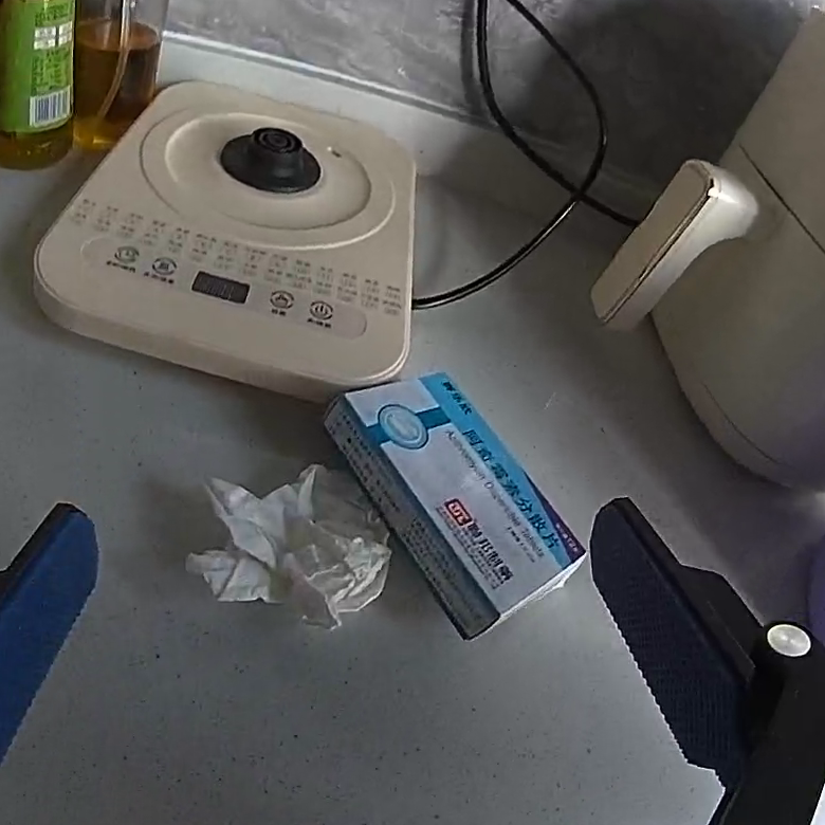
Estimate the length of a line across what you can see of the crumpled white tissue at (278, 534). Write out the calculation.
Actual span ≈ 6.2 cm
Opposite edges: (218, 519), (389, 564)
Apparent span = √((389 - 218)² + (564 - 519)²) = 177 px
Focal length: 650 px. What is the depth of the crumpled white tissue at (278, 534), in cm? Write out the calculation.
Depth = focal length · actual span / apparent span = 650 · 6.2 / 177 = 22.8 cm
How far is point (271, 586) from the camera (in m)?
0.208
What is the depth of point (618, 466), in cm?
30.8
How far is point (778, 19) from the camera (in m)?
0.348
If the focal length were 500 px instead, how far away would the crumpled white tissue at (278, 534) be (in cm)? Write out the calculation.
Depth = focal length · actual span / apparent span = 500 · 6.2 / 177 = 17.5 cm
